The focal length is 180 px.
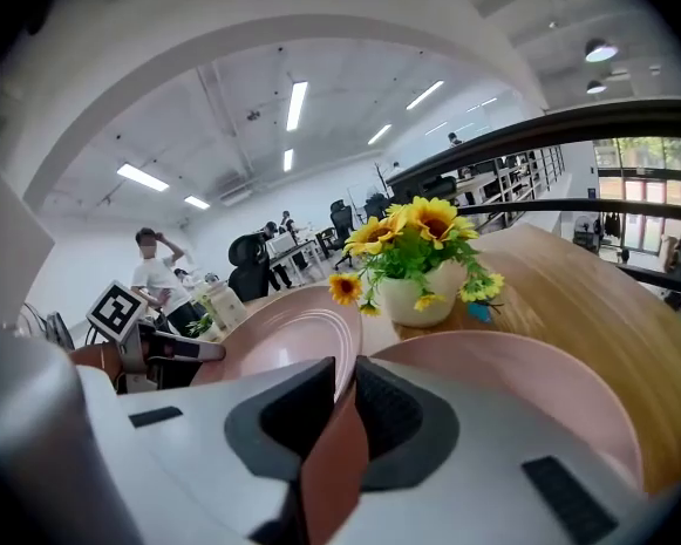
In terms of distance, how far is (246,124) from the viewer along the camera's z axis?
2777 mm

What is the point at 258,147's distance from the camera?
3753 mm

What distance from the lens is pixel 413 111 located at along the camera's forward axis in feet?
12.386

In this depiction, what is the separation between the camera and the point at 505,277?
22.5cm

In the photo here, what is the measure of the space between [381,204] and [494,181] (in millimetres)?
2758

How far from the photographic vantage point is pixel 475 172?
5.906 ft

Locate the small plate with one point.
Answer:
(524, 390)

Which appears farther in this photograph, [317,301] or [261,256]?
[261,256]

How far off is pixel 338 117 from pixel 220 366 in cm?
569.9

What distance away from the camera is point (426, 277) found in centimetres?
19.3

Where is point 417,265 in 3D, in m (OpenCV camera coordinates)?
(0.087, -0.008, 0.188)

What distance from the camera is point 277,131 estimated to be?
11.571ft

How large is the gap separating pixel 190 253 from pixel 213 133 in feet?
12.720

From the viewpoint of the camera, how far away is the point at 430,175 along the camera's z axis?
644 mm

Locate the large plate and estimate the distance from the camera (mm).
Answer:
(284, 342), 207 mm

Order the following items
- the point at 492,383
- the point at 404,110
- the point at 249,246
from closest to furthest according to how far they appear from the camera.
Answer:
the point at 492,383 → the point at 249,246 → the point at 404,110

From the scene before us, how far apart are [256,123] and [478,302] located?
15.149 feet

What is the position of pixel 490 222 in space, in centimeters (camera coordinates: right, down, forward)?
(149.6, -50.8, 140.3)

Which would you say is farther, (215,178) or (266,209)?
(266,209)
